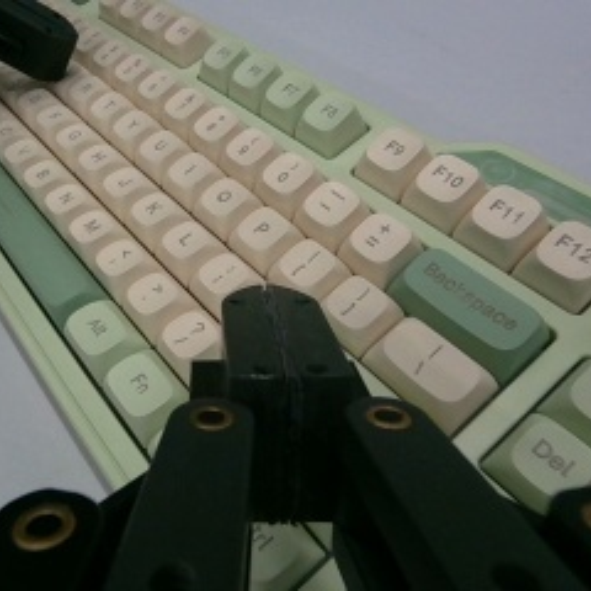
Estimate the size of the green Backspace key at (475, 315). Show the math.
Physical size ≈ 3.6 cm
Edges: (409, 264), (532, 358)
Size in pixels = √((532 − 409)² + (358 − 264)²) = 155 px
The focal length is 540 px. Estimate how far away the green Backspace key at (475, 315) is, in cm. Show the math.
Distance = focal length × physical size ÷ size in pixels = 540 × 3.6 ÷ 155 = 12.5 cm
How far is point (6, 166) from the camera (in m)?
0.208
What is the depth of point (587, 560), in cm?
4.9
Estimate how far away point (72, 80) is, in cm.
23.0
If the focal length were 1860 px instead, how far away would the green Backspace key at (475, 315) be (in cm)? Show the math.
Distance = focal length × physical size ÷ size in pixels = 1860 × 3.6 ÷ 155 = 43.2 cm
